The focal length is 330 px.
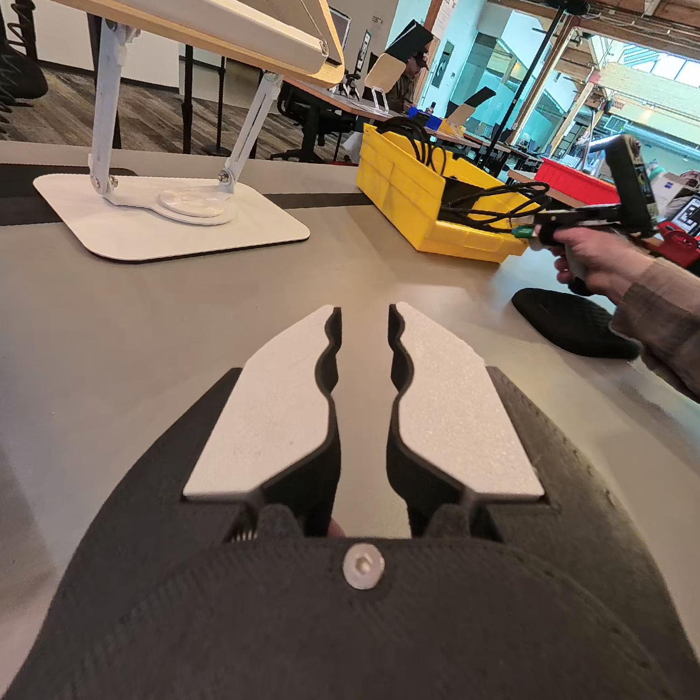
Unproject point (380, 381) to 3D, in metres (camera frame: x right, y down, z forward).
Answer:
(0.026, 0.023, 0.258)

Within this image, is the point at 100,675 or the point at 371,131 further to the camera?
the point at 371,131

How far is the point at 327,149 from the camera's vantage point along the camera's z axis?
165.61 inches

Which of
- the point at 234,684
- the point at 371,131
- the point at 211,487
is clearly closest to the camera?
the point at 234,684

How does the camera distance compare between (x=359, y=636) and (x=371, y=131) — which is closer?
(x=359, y=636)

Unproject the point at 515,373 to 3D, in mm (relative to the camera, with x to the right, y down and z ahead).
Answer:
(166, 21, 322)

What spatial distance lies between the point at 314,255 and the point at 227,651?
36.5cm

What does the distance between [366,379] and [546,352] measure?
9.58 inches

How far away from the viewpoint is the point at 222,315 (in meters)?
0.261

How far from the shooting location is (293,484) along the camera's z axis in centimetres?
6.8

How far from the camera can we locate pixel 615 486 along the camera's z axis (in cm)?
24.7

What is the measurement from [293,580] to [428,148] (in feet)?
2.329

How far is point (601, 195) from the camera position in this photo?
1.466 metres

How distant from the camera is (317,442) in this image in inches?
2.89

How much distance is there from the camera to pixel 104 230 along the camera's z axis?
0.949 feet

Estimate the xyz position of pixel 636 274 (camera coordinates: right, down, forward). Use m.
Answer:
(0.345, -0.093, 0.377)

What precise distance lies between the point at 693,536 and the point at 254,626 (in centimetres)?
33.4

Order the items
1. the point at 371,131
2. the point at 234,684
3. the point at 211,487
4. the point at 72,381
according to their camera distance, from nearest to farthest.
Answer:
the point at 234,684 → the point at 211,487 → the point at 72,381 → the point at 371,131

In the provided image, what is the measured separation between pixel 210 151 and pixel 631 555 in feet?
11.428

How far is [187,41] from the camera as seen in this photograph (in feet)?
0.760

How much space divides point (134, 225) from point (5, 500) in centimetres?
24.7

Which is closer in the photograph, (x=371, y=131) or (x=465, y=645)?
(x=465, y=645)

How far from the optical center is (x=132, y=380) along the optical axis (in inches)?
7.85
